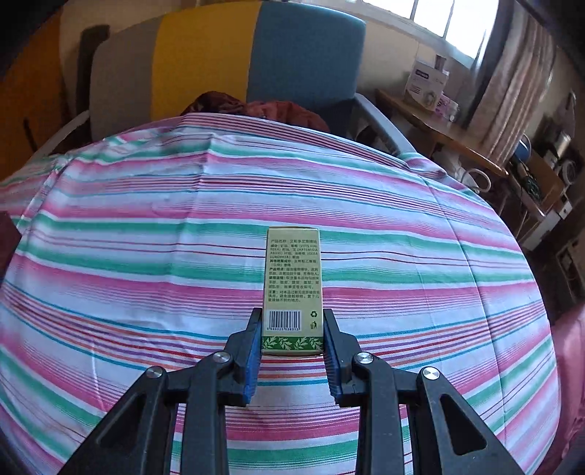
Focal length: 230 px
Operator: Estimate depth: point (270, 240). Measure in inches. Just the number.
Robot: 5.0
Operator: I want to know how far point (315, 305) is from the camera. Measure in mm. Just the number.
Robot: 109
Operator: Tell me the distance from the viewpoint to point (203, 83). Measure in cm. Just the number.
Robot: 56.6
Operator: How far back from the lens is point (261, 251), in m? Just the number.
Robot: 0.189
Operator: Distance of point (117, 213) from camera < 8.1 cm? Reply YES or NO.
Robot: NO
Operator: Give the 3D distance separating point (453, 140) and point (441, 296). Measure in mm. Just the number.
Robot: 655
